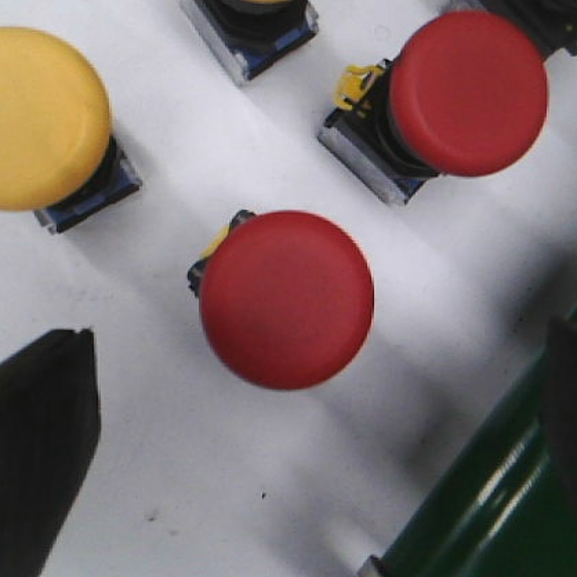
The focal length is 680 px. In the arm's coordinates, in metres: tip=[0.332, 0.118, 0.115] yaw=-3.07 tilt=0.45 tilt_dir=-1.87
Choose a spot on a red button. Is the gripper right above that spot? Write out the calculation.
Red button: at (286, 290)
Going straight down, the gripper lands at: (289, 378)
Error right in the picture: about -0.002 m
Error up in the picture: about 0.019 m
Picture right, in the arm's axes = (cos(yaw), sin(yaw)) = (cos(-3.07), sin(-3.07)) = (-0.997, -0.072)
Picture up, in the arm's axes = (-sin(yaw), cos(yaw)) = (0.072, -0.997)
Move = error right * picture right + error up * picture up = -0.002 * (-0.997, -0.072) + 0.019 * (0.072, -0.997) = (0.003, -0.019) m
Target = tip + move = (0.332, 0.118) + (0.003, -0.019) = (0.335, 0.099) m
Distance to move = sqrt(0.003^2 + (-0.019)^2) = 0.019 m
Lined up (within 0.02 m)? 0.019 < 0.02, so yes
